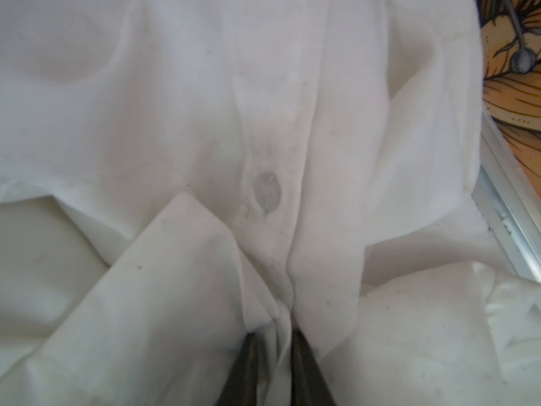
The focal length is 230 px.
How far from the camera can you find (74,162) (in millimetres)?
74

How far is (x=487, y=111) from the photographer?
0.19 metres

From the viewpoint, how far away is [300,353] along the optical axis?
0.07 metres

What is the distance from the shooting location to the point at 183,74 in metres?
0.09

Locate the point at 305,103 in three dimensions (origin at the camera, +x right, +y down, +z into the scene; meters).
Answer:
(0.012, -0.031, 0.077)

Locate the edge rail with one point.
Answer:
(518,246)

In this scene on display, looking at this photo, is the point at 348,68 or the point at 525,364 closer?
the point at 348,68

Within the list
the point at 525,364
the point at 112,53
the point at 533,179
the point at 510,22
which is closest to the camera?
the point at 112,53

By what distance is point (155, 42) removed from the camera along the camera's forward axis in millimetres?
86

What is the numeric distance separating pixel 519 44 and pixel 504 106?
0.04m

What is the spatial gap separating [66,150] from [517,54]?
26.9cm

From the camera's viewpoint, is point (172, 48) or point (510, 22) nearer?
point (172, 48)

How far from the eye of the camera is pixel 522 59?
0.16 m

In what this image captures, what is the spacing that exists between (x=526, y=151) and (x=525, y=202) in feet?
0.13

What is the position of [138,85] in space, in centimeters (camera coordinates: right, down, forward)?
(-4.7, -3.9, 8.4)

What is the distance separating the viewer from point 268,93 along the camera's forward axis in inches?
3.13

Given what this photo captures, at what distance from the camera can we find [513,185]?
0.19 metres

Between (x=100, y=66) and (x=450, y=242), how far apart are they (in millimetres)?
183
